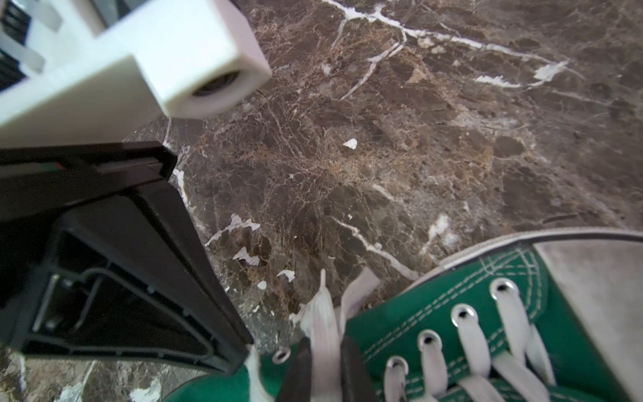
Measure the straight-line distance from point [189, 267] to point [525, 21].
1) 27.8 centimeters 2) 53.7 centimeters
1) 27.8 centimeters
Say how far point [63, 204] is from point [512, 181].
1) 31.5 centimeters 2) 20.9 centimeters 3) 47.5 centimeters
2) 20.9 centimeters
Give me the depth of point [512, 181].
1) 7.4 centimeters 2) 15.0 centimeters
2) 15.0 centimeters
Let me know the depth of point [505, 269].
1) 10.1 centimeters 2) 20.2 centimeters 3) 2.5 centimeters 4) 5.0 centimeters
1) 10.1 centimeters
which one closer to camera, point [189, 267] or point [525, 21]?
1) point [189, 267] 2) point [525, 21]
1) point [189, 267]
